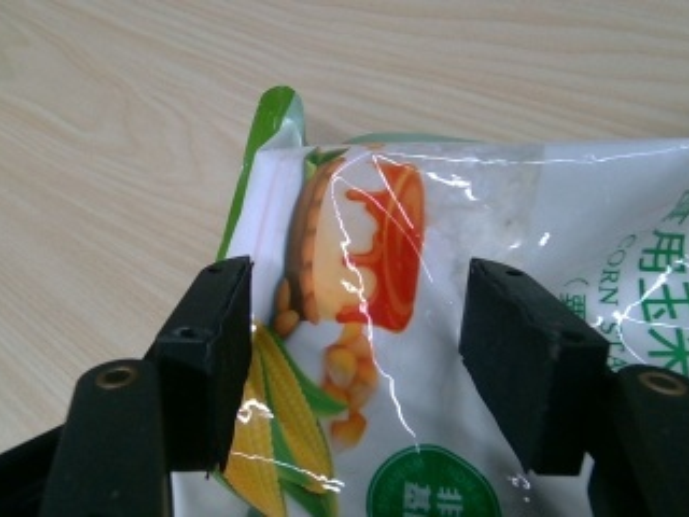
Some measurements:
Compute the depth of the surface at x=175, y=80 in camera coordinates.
That's 21.5 centimeters.
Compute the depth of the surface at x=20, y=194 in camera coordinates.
That's 20.1 centimeters.
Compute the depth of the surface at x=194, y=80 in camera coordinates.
That's 21.3 centimeters.
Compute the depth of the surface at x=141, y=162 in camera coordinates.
That's 19.8 centimeters.
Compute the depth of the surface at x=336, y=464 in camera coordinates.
That's 12.0 centimeters.
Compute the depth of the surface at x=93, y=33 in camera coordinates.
That's 24.1 centimeters.
